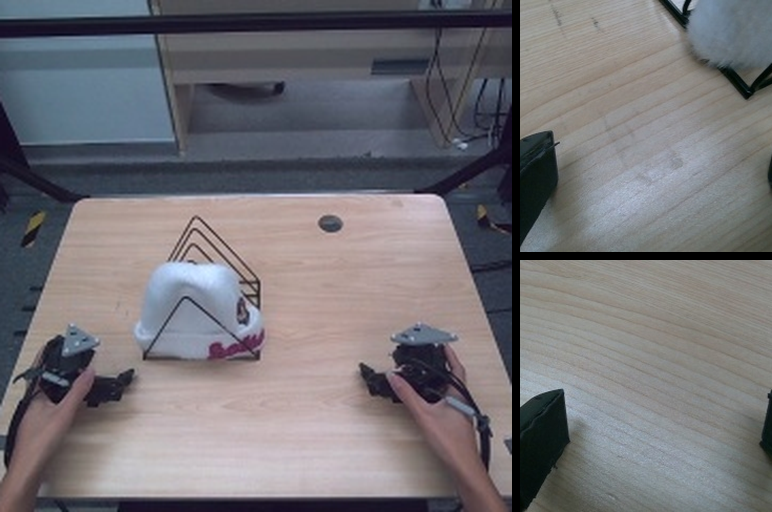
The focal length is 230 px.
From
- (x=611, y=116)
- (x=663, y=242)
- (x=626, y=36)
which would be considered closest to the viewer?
(x=663, y=242)

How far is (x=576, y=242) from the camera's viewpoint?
0.092 metres

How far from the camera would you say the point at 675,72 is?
128 millimetres

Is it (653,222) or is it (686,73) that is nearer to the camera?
(653,222)

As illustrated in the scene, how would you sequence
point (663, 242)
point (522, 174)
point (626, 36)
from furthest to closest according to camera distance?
1. point (626, 36)
2. point (663, 242)
3. point (522, 174)

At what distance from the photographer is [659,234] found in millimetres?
93

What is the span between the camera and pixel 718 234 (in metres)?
0.093

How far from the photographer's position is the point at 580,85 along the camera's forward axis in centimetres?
12.5

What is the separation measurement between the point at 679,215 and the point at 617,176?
0.104 feet

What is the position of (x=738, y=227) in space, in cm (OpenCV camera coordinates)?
(3.8, 4.1, 9.4)

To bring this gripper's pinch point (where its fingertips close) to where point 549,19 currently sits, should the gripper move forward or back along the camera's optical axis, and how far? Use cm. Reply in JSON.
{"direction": "forward", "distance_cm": 3.3}

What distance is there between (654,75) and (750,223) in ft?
0.278

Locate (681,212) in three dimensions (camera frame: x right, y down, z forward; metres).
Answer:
(0.015, 0.037, 0.097)

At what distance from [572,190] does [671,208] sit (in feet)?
0.147

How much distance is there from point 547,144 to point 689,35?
94 millimetres

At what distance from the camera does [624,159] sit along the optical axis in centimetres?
10.7

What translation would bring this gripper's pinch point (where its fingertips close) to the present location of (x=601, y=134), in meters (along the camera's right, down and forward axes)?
(-0.028, -0.003, -0.001)

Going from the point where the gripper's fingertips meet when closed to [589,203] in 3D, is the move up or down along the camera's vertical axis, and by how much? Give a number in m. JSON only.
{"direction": "down", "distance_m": 0.026}

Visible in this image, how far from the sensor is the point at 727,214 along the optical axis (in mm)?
96

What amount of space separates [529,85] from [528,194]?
7.7 centimetres

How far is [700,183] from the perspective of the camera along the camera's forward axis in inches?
4.01

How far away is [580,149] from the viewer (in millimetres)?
109

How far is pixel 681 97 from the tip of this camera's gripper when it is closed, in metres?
0.027

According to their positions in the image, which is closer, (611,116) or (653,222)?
(653,222)

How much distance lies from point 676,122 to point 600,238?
2.49 inches

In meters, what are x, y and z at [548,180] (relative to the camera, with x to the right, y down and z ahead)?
(-0.035, 0.020, 0.081)

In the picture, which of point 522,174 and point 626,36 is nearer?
point 522,174
